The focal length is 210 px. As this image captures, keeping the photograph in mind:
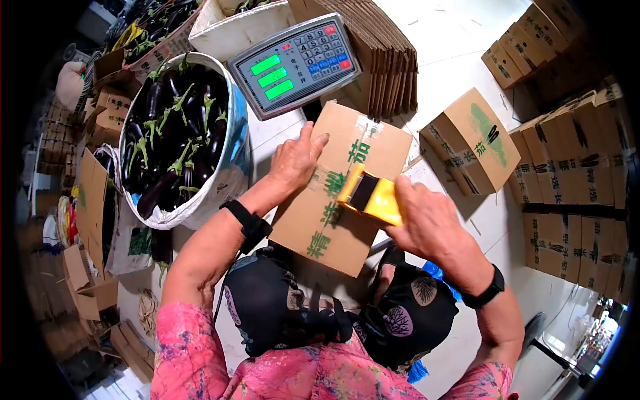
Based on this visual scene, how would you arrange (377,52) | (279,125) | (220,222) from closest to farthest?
1. (220,222)
2. (377,52)
3. (279,125)

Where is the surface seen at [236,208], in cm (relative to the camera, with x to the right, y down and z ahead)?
(-13.7, 0.3, 28.1)

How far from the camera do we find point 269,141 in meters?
0.677

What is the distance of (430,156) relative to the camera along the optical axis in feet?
2.132

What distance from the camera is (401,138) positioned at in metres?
0.356

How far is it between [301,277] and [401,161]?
1.688 feet

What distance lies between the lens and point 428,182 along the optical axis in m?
0.649

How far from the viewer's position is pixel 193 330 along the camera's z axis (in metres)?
0.160

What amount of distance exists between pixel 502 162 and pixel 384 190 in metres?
0.498

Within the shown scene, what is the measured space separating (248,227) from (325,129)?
22.2 centimetres

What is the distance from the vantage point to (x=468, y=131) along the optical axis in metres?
0.457

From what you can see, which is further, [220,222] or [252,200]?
[252,200]

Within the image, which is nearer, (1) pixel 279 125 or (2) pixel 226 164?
(2) pixel 226 164

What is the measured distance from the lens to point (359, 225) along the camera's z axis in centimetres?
35.9

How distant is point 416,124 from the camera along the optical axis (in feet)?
2.125

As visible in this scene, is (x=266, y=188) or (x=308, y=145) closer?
(x=266, y=188)

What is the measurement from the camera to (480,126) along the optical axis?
455 mm

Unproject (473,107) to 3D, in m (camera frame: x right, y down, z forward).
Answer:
(0.438, -0.300, 0.453)

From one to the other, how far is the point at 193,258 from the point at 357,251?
0.267 metres

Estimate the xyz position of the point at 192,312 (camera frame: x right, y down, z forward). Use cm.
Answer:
(-16.1, 12.4, 17.7)

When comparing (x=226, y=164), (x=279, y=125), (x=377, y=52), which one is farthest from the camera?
(x=279, y=125)

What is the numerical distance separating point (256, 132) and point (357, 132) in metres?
0.459

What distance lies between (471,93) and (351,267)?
0.619 metres
